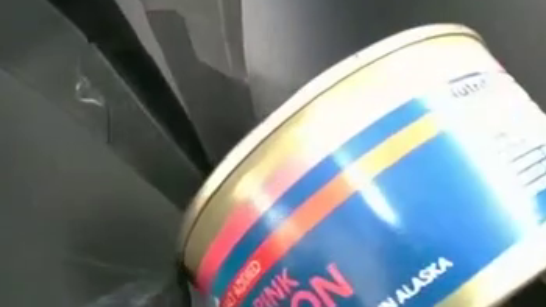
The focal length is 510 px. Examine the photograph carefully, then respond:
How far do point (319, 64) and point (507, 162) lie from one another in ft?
0.390

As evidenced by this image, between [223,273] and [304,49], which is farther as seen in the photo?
[304,49]

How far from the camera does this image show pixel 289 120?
0.290 feet

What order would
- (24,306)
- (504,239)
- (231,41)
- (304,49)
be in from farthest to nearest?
(304,49)
(24,306)
(231,41)
(504,239)

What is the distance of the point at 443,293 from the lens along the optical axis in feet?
0.251

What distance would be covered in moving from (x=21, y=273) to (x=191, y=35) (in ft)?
0.394

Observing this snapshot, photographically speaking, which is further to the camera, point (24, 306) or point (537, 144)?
point (24, 306)

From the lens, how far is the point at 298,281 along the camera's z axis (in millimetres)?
84

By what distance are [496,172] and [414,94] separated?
0.062ft

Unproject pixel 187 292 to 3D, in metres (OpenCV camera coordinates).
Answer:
(-0.018, 0.029, 0.106)

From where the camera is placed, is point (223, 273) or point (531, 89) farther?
point (531, 89)

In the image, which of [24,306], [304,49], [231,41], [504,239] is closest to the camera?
[504,239]

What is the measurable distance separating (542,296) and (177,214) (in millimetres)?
120

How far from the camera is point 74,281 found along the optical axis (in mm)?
170

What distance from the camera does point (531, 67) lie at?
17.5 centimetres

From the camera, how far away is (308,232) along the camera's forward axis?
0.276ft

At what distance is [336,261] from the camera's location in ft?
0.268

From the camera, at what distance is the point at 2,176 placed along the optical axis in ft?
0.651

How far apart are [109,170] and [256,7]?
0.291 feet

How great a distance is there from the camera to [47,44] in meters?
0.095

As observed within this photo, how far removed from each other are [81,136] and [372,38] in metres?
0.117

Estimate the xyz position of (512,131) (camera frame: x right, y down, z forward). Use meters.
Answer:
(0.042, -0.004, 0.087)

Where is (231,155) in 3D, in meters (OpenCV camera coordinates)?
(-0.007, 0.000, 0.092)
